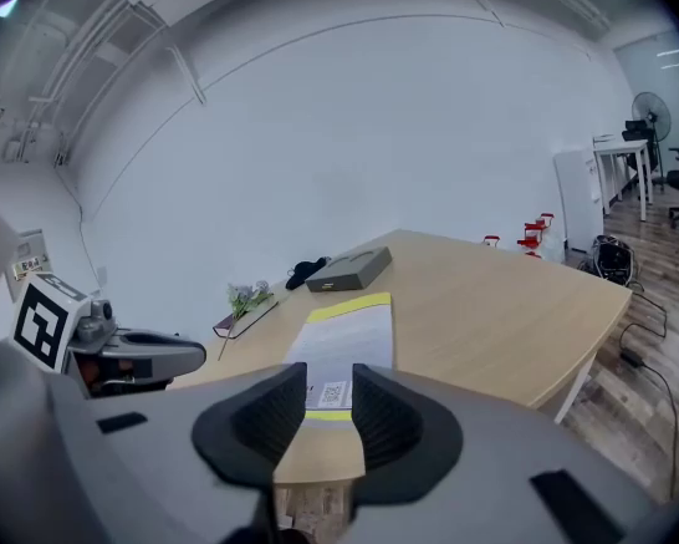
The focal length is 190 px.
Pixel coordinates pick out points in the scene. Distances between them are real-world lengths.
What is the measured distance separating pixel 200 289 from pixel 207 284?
0.073m

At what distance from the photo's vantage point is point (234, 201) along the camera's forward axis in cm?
98.4

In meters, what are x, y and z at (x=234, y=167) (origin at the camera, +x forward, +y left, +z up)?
(0.932, 0.611, 0.617)

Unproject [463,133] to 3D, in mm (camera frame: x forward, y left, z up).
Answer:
(903, -777, 862)

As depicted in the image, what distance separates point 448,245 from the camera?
0.499 metres

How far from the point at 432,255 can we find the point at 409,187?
68.2cm

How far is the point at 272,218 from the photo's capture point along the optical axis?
1.021 meters

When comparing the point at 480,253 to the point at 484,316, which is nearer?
the point at 484,316

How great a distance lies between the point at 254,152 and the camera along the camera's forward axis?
3.001 ft

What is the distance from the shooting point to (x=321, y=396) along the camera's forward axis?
198 millimetres

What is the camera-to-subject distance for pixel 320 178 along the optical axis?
97.0 centimetres

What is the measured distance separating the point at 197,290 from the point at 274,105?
1295 mm

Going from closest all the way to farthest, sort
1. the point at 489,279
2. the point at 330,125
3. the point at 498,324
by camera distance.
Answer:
the point at 498,324 → the point at 489,279 → the point at 330,125

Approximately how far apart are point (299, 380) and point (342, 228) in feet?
3.297

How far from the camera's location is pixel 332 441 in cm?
15.4

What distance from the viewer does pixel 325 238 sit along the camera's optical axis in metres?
1.062

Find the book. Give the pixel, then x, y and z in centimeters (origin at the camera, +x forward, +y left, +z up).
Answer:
(346, 329), at (31.7, -1.2, -9.9)

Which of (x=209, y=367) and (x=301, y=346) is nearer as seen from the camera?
(x=301, y=346)
